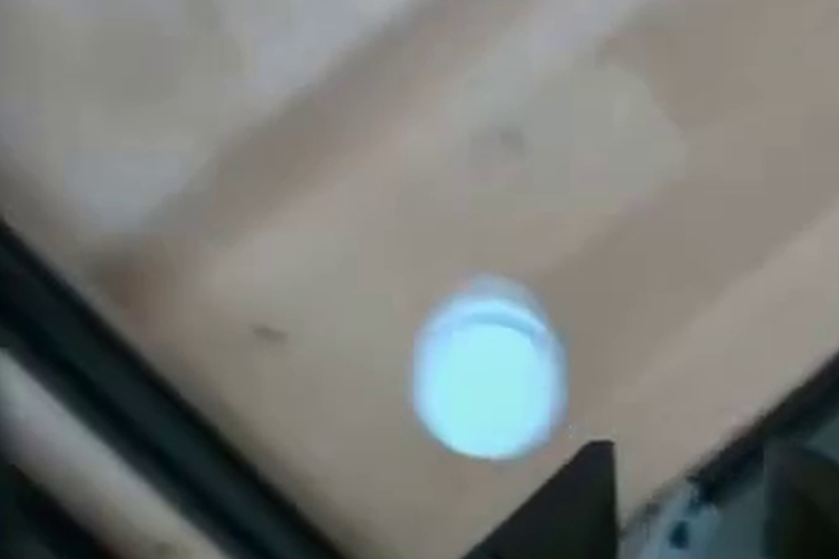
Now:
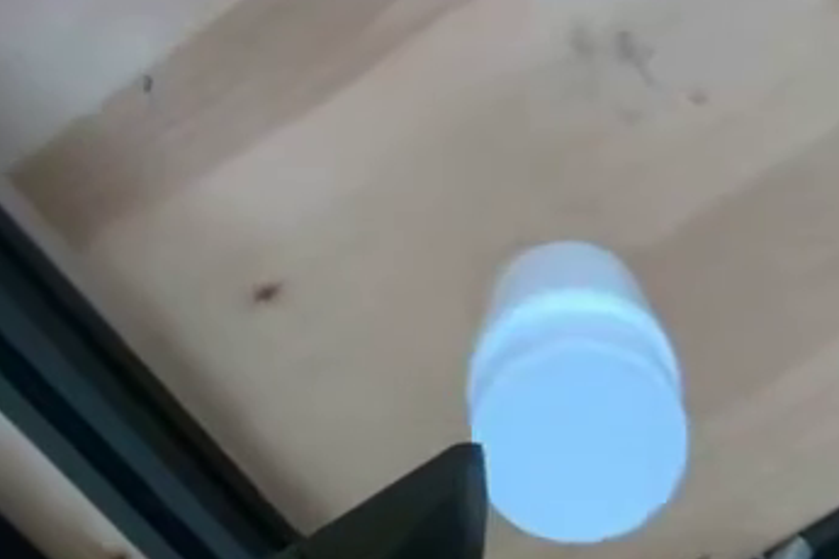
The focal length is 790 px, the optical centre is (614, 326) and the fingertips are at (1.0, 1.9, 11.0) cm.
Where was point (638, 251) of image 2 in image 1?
[536, 278]
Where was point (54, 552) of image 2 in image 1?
[122, 552]
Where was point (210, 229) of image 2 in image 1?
[226, 295]
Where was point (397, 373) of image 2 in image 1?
[368, 384]
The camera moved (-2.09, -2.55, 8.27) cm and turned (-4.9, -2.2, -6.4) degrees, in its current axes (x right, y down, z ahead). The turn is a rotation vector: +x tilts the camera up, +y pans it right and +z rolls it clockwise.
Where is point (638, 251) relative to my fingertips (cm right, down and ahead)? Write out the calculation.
Same point in image 1: (536, 278)
Lens distortion: small
Without the rotation = (536, 278) rotated by (4.9, 2.2, 6.4) degrees = (576, 203)
Shift in x = 576 - 638 = -62 px
Pixels from centre = 576 - 614 = -38 px
Depth = (focal length * move right - pixels from centre * move ahead) / shift = (790 * (-2.09) - (-38) * 8.27) / (-62) = (-1651.1 - (-314.26)) / (-62) = -1336.84 / (-62) = 21.6 cm
Right of the camera = (x - centre x) * depth / focal length = (638 - 614) * 21.6 / 790 = 0.7 cm
Down from the camera = (y - centre y) * depth / focal length = (251 - 326) * 21.6 / 790 = -2.1 cm
Offset = (right, down, depth) - fingertips = (0.7, -2.1, 21.6) - (1.0, 1.9, 11.0) = (-0.3, -4.0, 10.6) cm
Between the fingers? no
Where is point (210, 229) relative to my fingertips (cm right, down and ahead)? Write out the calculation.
Same point in image 1: (226, 295)
Lens distortion: small
Without the rotation = (226, 295) rotated by (4.9, 2.2, 6.4) degrees = (269, 187)
Shift in x = 269 - 210 = 59 px
Pixels from centre = 269 - 614 = -345 px
Depth = (focal length * move right - pixels from centre * move ahead) / shift = (790 * (-2.09) - (-345) * 8.27) / 59 = (-1651.1 - (-2853.15)) / 59 = 1202.05 / 59 = 20.4 cm
Right of the camera = (x - centre x) * depth / focal length = (210 - 614) * 20.4 / 790 = -10.4 cm
Down from the camera = (y - centre y) * depth / focal length = (229 - 326) * 20.4 / 790 = -2.5 cm
Offset = (right, down, depth) - fingertips = (-10.4, -2.5, 20.4) - (1.0, 1.9, 11.0) = (-11.4, -4.4, 9.4) cm
Between the fingers? no
